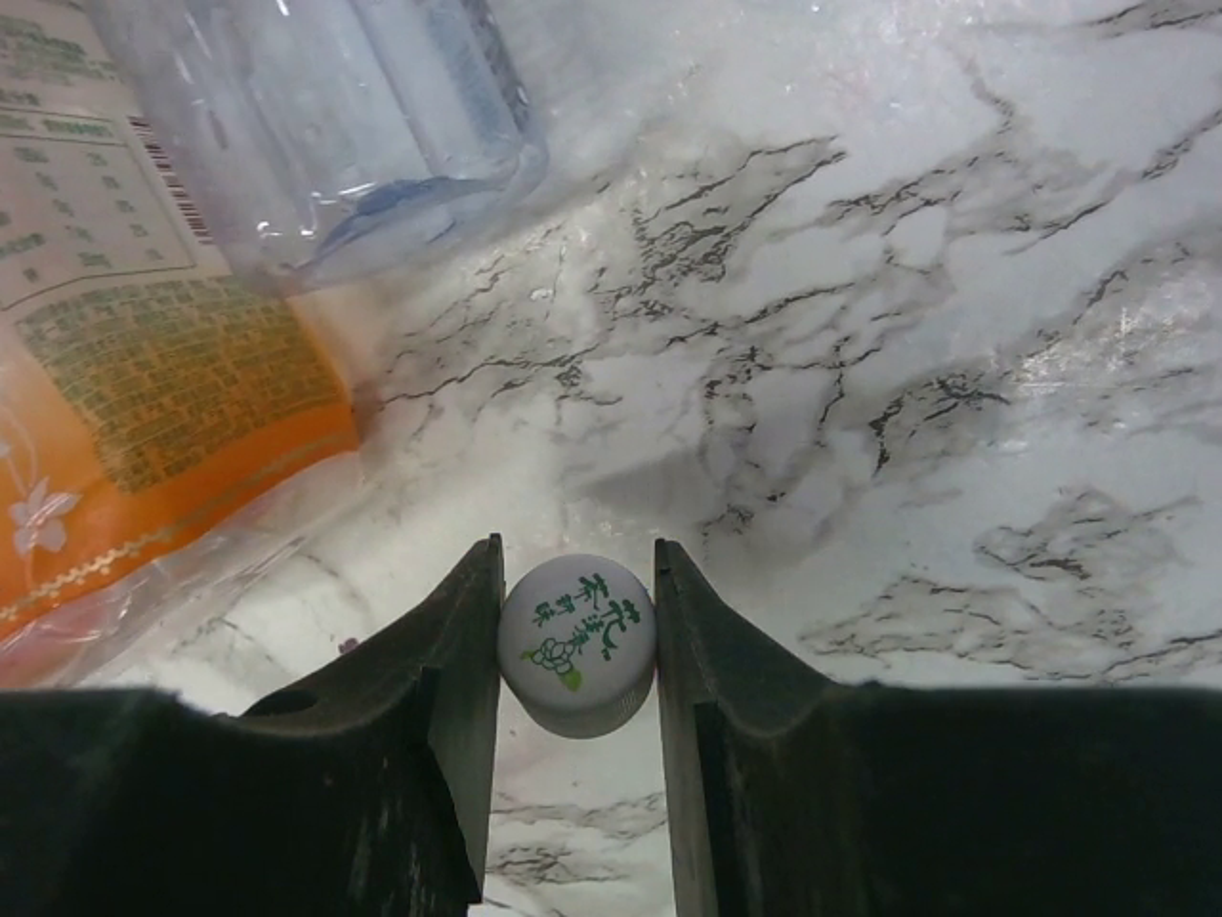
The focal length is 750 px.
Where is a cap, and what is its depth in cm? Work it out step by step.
Position in the image: (579, 629)
Opposite edges: (577, 554), (577, 736)
Span in the image = 736 - 554 = 182 px
Actual span ~ 3.1 cm
Depth = focal length * actual span / span in the image = 750 * 3.1 / 182 = 12.8 cm
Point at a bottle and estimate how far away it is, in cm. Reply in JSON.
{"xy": [340, 134], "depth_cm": 12.2}
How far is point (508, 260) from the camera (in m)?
0.15
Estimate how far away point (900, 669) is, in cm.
15.8
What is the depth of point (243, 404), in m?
0.13
